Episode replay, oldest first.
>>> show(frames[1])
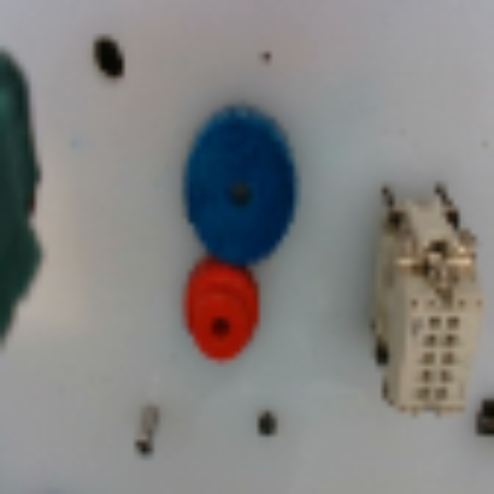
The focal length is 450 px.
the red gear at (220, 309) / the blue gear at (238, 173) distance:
8.9 centimeters
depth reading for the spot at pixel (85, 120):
28.5 centimeters
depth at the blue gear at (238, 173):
26.4 centimeters
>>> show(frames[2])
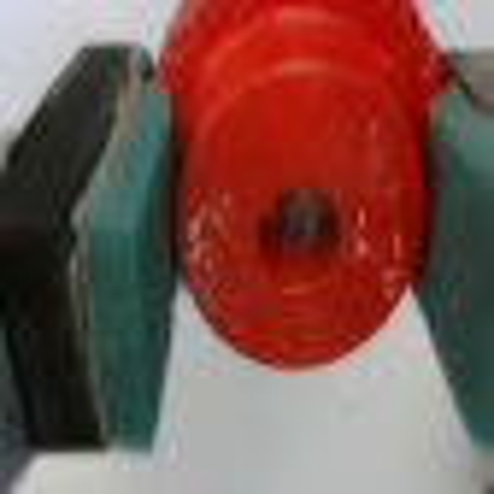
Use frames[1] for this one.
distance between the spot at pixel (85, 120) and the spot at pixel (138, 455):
29.0 centimeters
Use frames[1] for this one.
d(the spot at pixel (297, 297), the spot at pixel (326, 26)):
18.0 centimeters
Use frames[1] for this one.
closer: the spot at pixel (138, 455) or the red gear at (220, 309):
the red gear at (220, 309)
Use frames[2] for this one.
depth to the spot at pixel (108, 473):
39.1 centimeters
